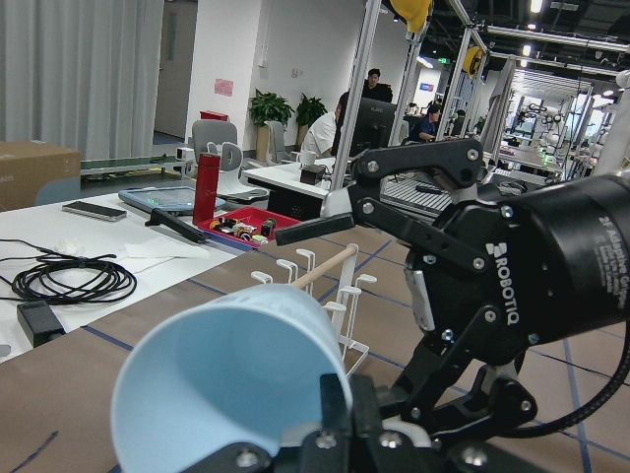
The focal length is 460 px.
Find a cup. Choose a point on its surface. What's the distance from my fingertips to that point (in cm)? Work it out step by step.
Where the fingertips would meet: at (352, 401), depth ≈ 16.0 cm
Cup: at (226, 373), depth ≈ 20.1 cm
Forward = object depth − fingertip depth = 20.1 − 16.0 = 4.1 cm
Right of the fingertips ≈ -5.3 cm
Down from the fingertips ≈ 0.2 cm
Total distance = √(forward² + right² + down²) = √(4.1² + (-5.3)² + 0.2²) = 6.7 cm
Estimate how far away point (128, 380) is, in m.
0.158
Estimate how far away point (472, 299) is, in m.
0.207
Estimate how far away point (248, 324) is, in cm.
20.8
